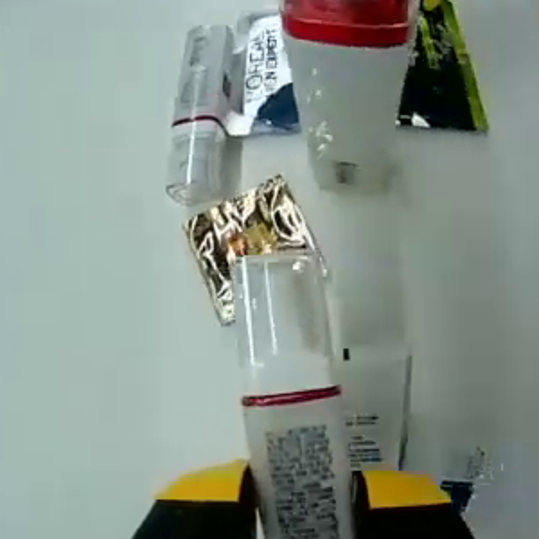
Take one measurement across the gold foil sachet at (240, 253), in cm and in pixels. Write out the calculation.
True size ≈ 6.4 cm
Edges: (203, 274), (304, 219)
Apparent size = √((304 - 203)² + (274 - 219)²) = 115 px
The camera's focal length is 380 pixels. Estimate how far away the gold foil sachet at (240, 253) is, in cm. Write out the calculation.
Depth = focal length × true size / apparent size = 380 × 6.4 / 115 = 21.1 cm
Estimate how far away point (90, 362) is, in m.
0.21
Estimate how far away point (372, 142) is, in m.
0.15
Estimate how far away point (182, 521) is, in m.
0.07
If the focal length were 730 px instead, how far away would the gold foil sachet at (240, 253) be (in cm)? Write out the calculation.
Depth = focal length × true size / apparent size = 730 × 6.4 / 115 = 40.6 cm
